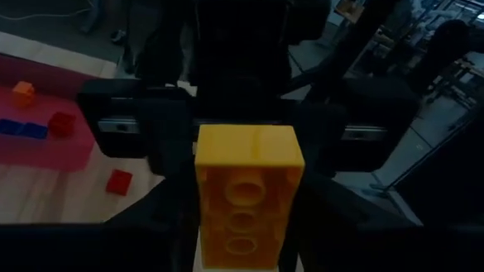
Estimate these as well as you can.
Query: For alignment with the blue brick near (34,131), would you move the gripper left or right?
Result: left
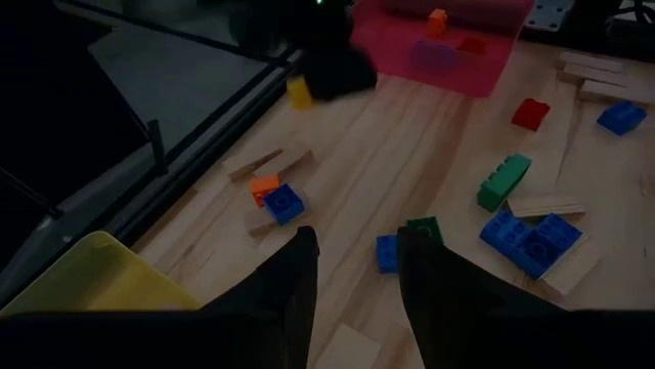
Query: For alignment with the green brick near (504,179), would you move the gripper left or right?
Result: right
